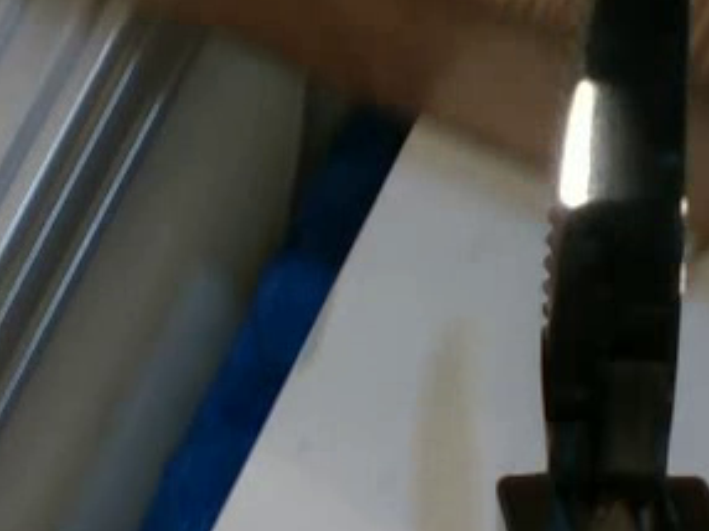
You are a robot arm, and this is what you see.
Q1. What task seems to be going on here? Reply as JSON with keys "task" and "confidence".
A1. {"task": "unclear, no object is visibly being manipulated", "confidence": "low"}

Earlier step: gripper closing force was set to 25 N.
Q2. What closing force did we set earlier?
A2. 25 N

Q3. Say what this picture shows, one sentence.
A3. A blurry close-up of a dark, partly shiny tool-like part over a white surface, with something blue and some silvery metal strips to the left.

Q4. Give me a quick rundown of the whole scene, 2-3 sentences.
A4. A dark vertical part with a bright glare and a serrated edge fills the right side, in front of a white surface with a faint yellowish-brown mark. Left of the white edge there's a blue strip, then a beige area and shiny metal rails. The top is a blurry brown area, and the whole frame is soft.

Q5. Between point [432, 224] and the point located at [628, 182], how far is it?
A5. approx 0.33 m

